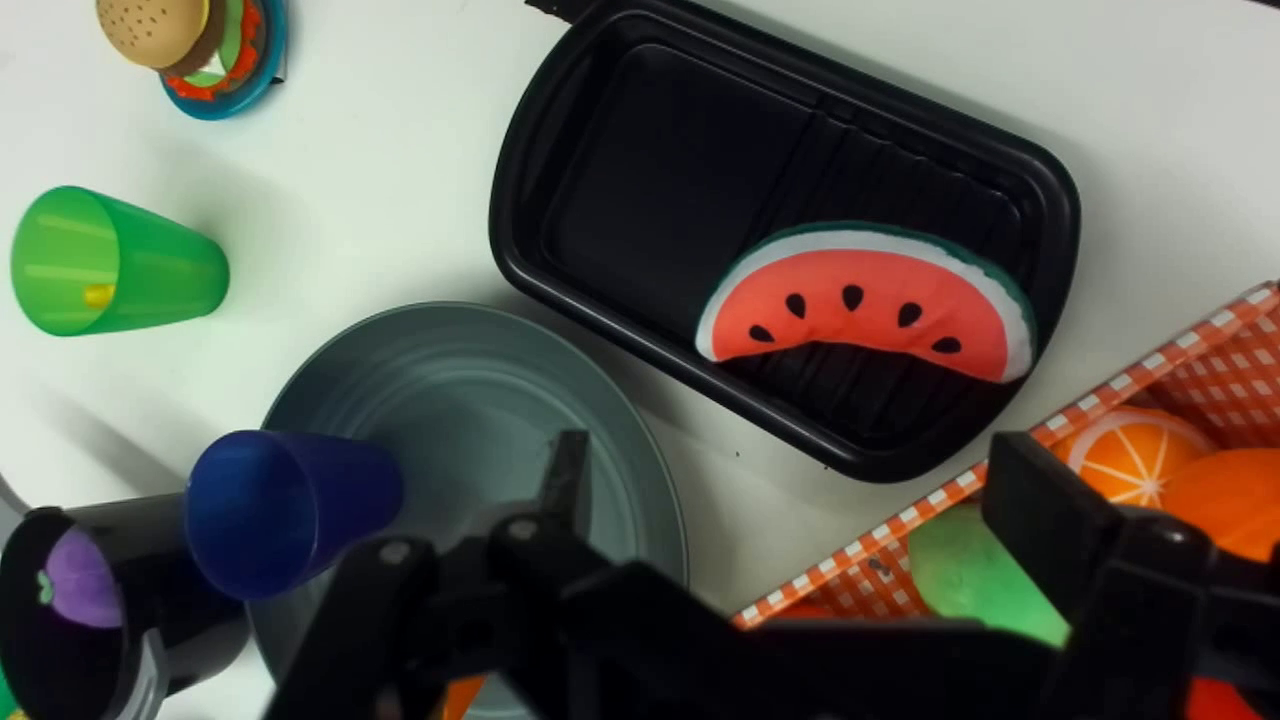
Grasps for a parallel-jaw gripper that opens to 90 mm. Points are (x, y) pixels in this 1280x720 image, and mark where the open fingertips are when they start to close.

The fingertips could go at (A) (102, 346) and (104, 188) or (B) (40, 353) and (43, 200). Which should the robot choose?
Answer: A

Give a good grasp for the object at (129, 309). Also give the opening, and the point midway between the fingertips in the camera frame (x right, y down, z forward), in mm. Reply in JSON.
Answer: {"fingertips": [[111, 347], [124, 186]], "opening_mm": 90, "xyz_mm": [-293, -53, 410]}

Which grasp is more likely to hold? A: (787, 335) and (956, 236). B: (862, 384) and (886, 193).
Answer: B

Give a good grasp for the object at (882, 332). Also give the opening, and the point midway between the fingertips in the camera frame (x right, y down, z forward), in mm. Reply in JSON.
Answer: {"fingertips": [[848, 371], [862, 202]], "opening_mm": 71, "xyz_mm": [90, -31, 309]}

